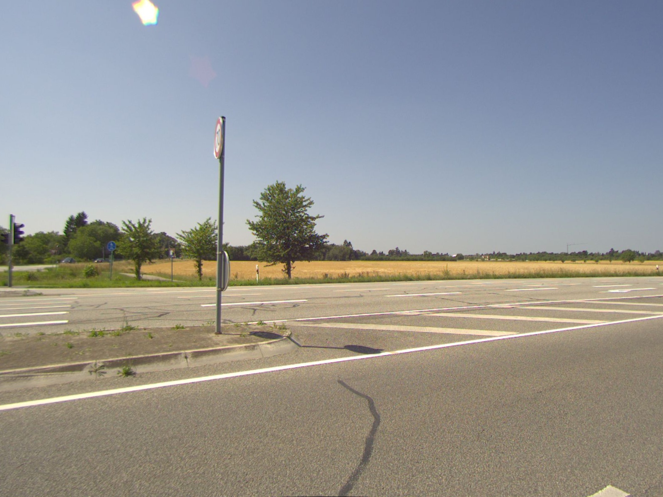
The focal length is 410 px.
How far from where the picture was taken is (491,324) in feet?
26.5

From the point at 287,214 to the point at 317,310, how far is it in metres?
21.2

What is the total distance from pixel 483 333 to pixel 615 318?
4.19m

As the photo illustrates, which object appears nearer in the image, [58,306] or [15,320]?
[15,320]

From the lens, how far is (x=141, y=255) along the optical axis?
3693 centimetres

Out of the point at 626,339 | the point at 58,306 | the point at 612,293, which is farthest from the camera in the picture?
the point at 612,293

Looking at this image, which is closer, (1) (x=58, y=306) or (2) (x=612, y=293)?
(1) (x=58, y=306)

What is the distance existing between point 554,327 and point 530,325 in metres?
0.42

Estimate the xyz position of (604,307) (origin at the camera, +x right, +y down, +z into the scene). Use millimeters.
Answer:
(7252, 1502, 10895)

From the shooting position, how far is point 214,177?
628 cm

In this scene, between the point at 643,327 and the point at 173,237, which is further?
the point at 173,237

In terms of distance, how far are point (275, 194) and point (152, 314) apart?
22800 mm

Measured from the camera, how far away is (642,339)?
7.07 meters

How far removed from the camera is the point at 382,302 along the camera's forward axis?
11.0 m

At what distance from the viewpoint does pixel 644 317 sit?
9.50 meters

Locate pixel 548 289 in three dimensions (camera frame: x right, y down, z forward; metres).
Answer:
(8.24, 1.49, 15.60)

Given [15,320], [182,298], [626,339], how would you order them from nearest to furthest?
[626,339]
[15,320]
[182,298]

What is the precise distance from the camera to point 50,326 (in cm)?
725

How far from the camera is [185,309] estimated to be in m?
9.26

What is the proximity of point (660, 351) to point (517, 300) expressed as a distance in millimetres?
5708

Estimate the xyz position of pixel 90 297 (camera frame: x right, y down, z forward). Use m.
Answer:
(-7.13, 1.38, 12.01)

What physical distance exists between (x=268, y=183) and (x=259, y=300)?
74.1ft

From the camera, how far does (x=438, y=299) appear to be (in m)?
11.7
